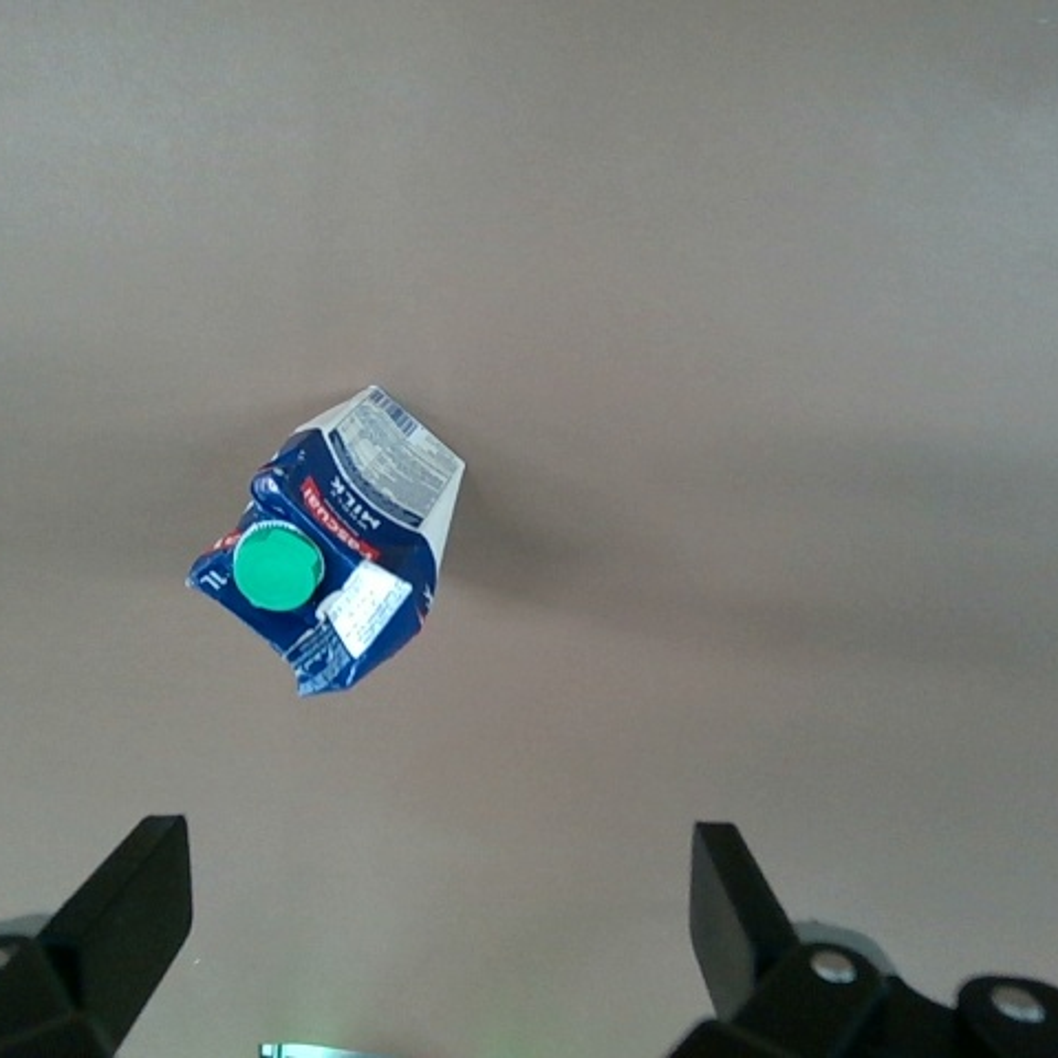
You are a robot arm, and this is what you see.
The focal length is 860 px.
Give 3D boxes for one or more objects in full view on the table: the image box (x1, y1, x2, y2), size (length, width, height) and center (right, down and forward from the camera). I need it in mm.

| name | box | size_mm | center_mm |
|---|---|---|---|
| blue milk carton | [187, 386, 465, 694] | [84, 65, 195] | [-78, -9, 404] |

